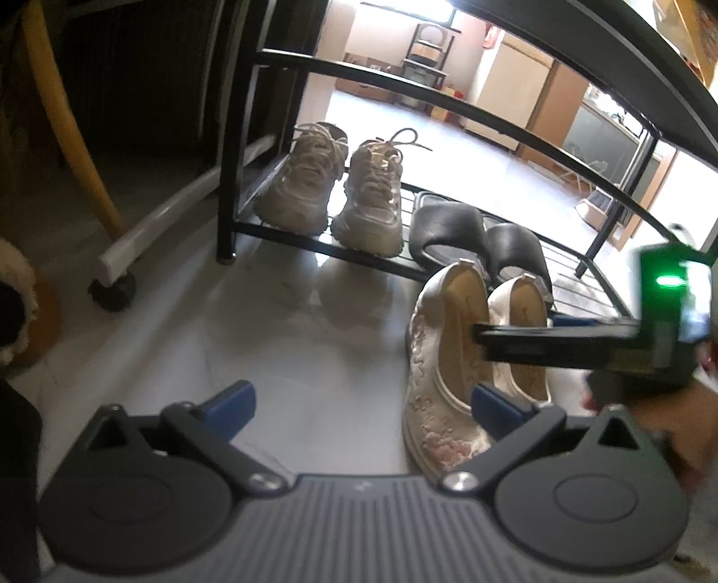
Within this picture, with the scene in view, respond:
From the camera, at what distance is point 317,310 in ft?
1.136

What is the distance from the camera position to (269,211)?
0.336 m

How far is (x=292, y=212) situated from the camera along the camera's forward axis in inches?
13.04

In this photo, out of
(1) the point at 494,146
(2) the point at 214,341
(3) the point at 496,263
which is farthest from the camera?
(1) the point at 494,146

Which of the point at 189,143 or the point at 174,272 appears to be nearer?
the point at 174,272

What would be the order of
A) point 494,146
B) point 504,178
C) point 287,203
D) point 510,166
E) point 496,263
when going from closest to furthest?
point 287,203 → point 496,263 → point 504,178 → point 510,166 → point 494,146

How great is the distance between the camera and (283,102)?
50.0cm

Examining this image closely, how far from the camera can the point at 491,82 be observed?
6.289 ft

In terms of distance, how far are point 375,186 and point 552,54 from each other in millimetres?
453

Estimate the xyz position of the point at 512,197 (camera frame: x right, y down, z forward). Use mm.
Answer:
(566, -394, 1100)

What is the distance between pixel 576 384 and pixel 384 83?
1.455 ft

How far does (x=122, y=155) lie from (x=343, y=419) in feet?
1.891

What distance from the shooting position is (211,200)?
445 mm

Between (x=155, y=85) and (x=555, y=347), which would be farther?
(x=155, y=85)

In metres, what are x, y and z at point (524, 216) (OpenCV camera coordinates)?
(0.534, -0.283, 0.960)

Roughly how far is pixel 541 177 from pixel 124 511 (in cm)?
234.6

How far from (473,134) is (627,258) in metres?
1.627

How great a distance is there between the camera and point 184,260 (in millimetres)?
338

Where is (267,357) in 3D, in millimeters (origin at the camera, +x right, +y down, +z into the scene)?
(-82, 47, 283)

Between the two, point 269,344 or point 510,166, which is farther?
point 510,166

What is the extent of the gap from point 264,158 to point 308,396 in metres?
0.465

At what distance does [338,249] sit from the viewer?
355 millimetres

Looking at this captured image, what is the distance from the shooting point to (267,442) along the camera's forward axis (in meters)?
0.225
